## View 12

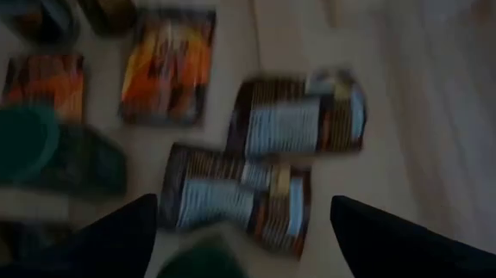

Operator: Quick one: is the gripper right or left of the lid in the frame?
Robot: right
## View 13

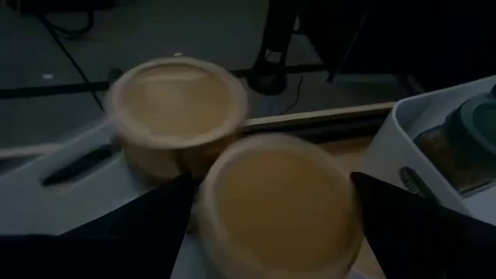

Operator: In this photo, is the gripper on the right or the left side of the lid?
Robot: left
